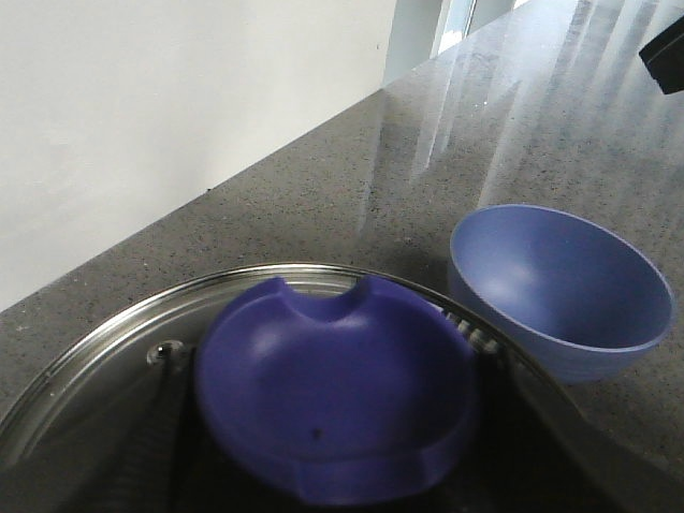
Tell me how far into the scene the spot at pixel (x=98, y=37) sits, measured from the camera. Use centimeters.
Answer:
32.9 cm
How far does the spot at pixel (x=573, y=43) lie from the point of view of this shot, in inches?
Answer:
41.1 in
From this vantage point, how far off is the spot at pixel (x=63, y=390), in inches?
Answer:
6.4 in
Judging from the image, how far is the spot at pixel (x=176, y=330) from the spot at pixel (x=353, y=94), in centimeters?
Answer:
55.7 cm
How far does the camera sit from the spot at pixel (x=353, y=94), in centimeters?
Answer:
68.3 cm
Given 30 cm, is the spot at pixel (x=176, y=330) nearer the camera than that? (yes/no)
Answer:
yes
